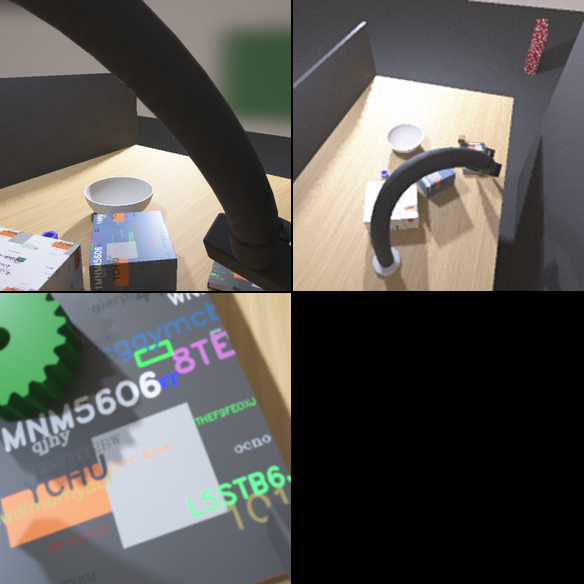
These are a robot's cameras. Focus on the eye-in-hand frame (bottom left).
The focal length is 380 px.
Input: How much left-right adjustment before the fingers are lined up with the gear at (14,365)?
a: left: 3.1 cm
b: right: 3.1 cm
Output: a
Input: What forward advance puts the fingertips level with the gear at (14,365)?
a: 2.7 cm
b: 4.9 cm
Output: a
